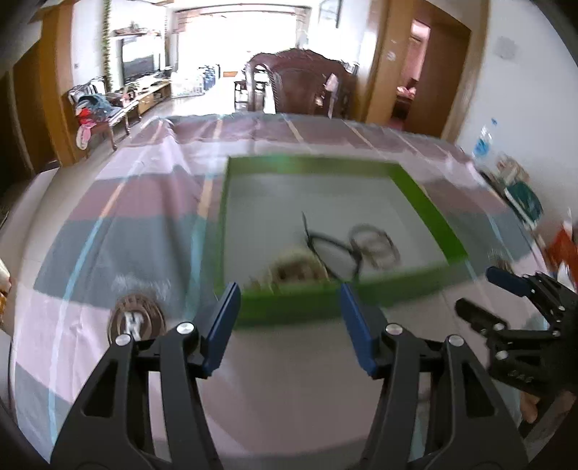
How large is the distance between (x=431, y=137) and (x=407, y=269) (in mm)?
764

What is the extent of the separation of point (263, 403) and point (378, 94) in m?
2.402

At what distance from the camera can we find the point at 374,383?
0.550 ft

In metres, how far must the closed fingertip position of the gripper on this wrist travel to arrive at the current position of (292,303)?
0.046

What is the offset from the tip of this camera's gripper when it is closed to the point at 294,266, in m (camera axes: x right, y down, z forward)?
(0.005, 0.004, 0.097)

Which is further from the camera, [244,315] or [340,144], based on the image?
[340,144]

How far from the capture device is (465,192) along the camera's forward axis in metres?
0.442

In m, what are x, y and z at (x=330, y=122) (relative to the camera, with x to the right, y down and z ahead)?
(0.128, -0.332, 0.630)

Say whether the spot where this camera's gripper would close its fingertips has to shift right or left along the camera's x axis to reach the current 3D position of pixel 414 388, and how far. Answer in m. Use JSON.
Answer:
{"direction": "right", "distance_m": 0.036}

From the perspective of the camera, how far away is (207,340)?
7.0cm

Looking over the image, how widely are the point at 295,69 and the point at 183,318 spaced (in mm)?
966

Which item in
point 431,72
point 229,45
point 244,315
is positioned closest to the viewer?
point 244,315

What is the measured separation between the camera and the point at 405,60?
148.0 cm

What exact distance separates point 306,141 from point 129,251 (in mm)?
440

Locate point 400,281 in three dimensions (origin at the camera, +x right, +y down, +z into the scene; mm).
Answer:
(102, 48, 181)

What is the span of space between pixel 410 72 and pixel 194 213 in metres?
6.708

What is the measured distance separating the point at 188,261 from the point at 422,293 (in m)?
0.288

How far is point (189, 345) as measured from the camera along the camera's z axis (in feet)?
0.218

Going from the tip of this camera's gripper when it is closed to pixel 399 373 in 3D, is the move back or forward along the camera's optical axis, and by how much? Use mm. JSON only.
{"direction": "back", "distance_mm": 80}

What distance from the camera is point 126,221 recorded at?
0.892 ft

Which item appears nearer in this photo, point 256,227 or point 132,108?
point 256,227

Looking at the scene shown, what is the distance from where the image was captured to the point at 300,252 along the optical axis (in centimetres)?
22.9

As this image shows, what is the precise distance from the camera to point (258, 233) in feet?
0.926

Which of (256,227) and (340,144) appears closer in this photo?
(256,227)

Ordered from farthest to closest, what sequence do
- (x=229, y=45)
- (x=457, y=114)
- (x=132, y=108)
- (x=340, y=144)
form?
1. (x=229, y=45)
2. (x=132, y=108)
3. (x=457, y=114)
4. (x=340, y=144)

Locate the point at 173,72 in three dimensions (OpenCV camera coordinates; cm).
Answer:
(-261.8, -354.4, 358.6)

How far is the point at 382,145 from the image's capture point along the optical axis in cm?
56.0
